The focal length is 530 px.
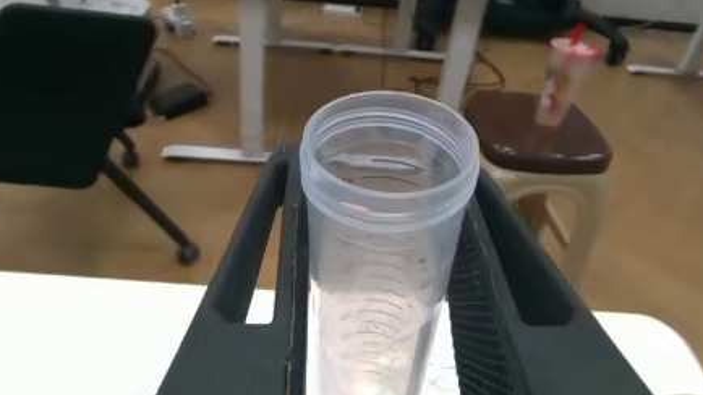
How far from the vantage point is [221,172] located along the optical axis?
166.6cm

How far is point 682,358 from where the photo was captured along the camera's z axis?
40.9cm

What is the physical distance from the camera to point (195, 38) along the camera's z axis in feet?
8.095

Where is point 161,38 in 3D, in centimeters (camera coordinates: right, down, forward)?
(-89.2, -74.7, 241.6)

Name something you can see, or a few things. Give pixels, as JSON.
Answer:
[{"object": "clear test tube", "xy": [386, 266]}]

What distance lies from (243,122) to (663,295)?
1295 mm

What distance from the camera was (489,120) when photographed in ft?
3.835

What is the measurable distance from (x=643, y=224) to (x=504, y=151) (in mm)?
883

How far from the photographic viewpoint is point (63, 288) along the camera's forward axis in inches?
15.47

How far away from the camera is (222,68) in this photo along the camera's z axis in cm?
222.8

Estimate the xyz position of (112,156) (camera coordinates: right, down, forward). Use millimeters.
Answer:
(-773, -134, 1669)

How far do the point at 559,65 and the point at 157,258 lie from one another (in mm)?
1060

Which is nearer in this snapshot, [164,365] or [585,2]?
[164,365]

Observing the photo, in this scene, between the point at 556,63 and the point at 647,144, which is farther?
the point at 647,144

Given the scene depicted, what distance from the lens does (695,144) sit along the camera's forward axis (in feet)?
6.959

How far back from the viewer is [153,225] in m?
1.446

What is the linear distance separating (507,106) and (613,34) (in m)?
1.818

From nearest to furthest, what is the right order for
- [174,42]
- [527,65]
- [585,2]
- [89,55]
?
[89,55] < [174,42] < [527,65] < [585,2]
